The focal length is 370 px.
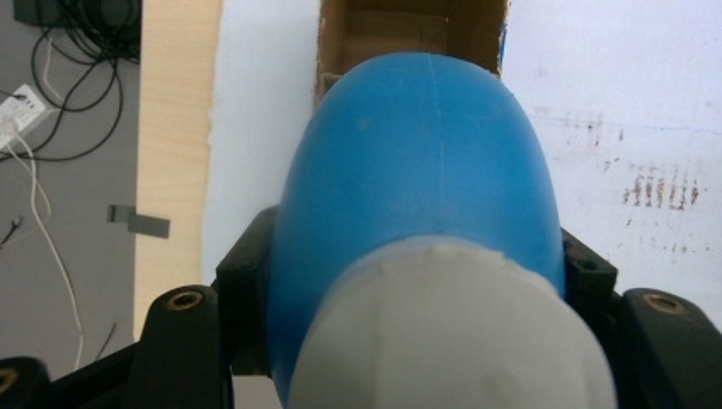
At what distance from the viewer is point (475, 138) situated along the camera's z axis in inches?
3.40

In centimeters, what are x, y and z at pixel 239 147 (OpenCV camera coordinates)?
(-12.4, -5.8, 37.3)

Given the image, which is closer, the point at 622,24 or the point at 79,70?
the point at 622,24

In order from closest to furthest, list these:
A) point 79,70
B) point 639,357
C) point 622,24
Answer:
point 639,357 < point 622,24 < point 79,70

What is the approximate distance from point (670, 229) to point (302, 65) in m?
0.40

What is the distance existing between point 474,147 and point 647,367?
0.05 metres

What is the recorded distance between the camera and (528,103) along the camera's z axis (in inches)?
14.08

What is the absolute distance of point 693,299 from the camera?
1.231 feet

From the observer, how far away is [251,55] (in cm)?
36.5

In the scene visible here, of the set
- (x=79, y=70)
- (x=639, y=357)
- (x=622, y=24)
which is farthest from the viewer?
(x=79, y=70)

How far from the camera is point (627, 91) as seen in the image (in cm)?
35.4

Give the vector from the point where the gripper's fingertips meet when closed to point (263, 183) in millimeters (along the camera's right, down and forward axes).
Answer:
(-110, -30, 263)

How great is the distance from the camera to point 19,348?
1.12 metres

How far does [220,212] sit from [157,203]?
0.08 meters

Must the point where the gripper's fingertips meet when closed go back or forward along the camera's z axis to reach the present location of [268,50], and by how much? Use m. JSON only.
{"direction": "forward", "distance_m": 0.250}

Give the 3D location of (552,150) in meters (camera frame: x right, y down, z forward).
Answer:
(0.188, -0.053, 0.362)

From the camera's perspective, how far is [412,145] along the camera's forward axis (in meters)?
0.08

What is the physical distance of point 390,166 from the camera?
0.08m

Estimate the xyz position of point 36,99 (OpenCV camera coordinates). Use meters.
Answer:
(-0.917, -0.297, 1.036)

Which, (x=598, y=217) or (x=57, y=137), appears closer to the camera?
(x=598, y=217)

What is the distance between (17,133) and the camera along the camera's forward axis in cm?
104.9

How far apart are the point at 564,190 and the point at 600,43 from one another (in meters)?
0.14

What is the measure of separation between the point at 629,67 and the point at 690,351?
0.38 meters

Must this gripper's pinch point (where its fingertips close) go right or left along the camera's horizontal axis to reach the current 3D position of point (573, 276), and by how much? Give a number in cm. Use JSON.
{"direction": "right", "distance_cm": 4.1}

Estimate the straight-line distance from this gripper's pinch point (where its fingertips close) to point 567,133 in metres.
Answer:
0.32

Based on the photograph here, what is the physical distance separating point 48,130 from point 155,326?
4.316 ft
